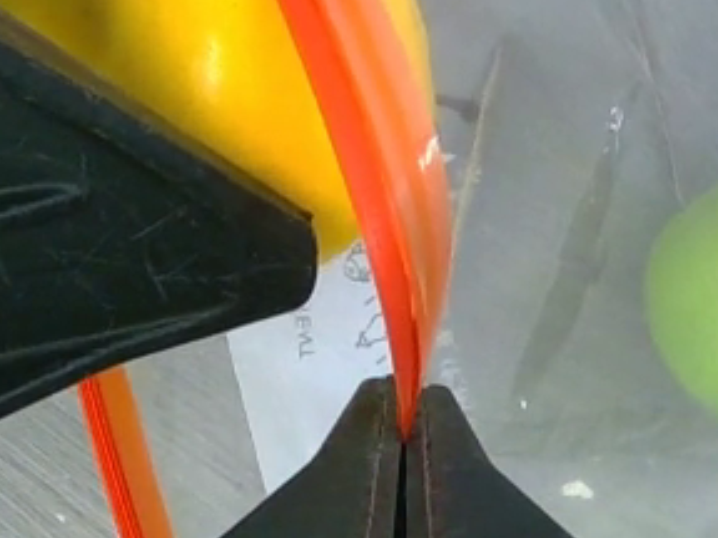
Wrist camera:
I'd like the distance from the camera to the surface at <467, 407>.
33.3 centimetres
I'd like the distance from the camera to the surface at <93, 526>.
38.0 centimetres
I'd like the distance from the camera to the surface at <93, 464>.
38.1 centimetres
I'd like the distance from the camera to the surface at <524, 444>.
33.2 centimetres
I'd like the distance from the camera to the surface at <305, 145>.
12.9 centimetres
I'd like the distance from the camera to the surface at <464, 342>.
33.5 centimetres
